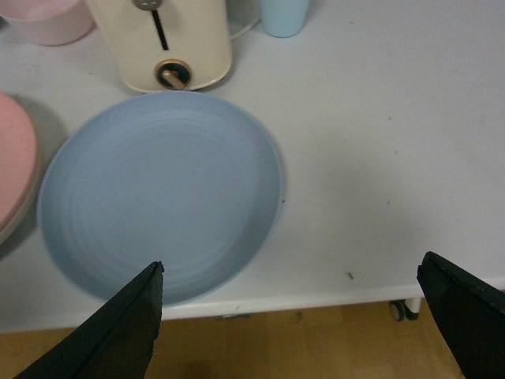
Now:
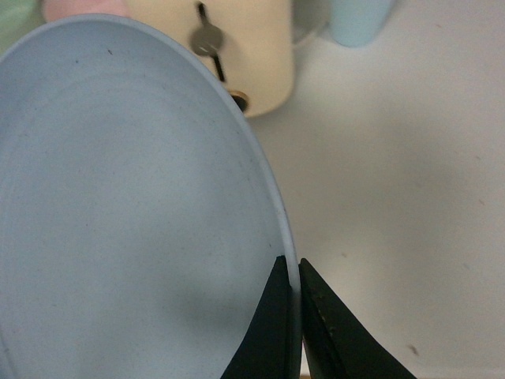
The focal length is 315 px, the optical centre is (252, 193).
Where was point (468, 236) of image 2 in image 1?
[388, 178]
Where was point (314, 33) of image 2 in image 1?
[249, 27]
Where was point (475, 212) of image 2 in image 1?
[392, 159]
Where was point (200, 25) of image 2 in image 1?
out of view
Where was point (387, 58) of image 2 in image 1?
[311, 45]
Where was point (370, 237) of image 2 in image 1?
[306, 184]
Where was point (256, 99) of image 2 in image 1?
[198, 71]
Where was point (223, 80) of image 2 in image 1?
[166, 48]
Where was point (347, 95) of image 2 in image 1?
[280, 74]
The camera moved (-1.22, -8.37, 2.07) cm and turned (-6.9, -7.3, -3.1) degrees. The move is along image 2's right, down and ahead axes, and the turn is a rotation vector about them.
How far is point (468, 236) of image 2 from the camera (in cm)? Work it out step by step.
In image 1: (388, 178)
Lens distortion: small
Corrected for the turn = (388, 178) rotated by (6.9, 7.3, 3.1) degrees = (443, 146)
Disparity in y = 146 - 236 = -90 px
Pixels from centre = 146 - 193 = -47 px
Depth = (focal length · move down - pixels from centre · move ahead) / disparity = (315 · (-8.37) - (-47) · 2.07) / (-90) = (-2636.55 - (-97.29)) / (-90) = -2539.26 / (-90) = 28.2 cm
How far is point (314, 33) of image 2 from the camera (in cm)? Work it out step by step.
In image 1: (249, 27)
Lens distortion: small
Corrected for the turn = (249, 27) rotated by (6.9, 7.3, 3.1) degrees = (302, -26)
Disparity in y = -26 - 33 = -59 px
Pixels from centre = -26 - 193 = -219 px
Depth = (focal length · move down - pixels from centre · move ahead) / disparity = (315 · (-8.37) - (-219) · 2.07) / (-59) = (-2636.55 - (-453.33)) / (-59) = -2183.22 / (-59) = 37.0 cm
